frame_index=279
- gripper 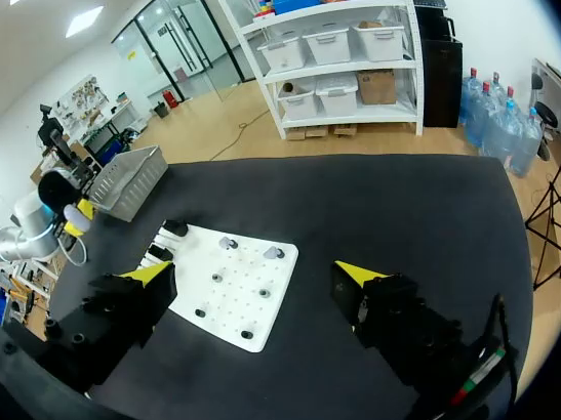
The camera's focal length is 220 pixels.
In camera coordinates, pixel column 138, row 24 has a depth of 2.352 m.
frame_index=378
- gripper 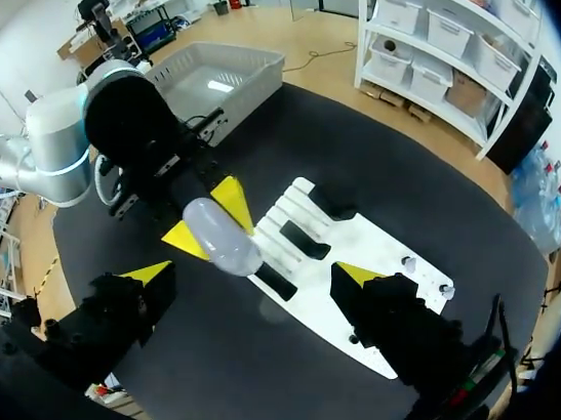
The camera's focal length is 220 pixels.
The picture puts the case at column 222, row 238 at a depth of 0.109 m.
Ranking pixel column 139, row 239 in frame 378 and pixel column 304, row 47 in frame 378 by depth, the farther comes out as pixel column 304, row 47 in frame 378.
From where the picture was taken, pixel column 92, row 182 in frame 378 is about 0.370 m away.
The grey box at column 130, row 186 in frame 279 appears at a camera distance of 0.470 m.
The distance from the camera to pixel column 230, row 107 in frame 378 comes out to 0.333 m.
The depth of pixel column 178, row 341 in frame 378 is 0.244 m.
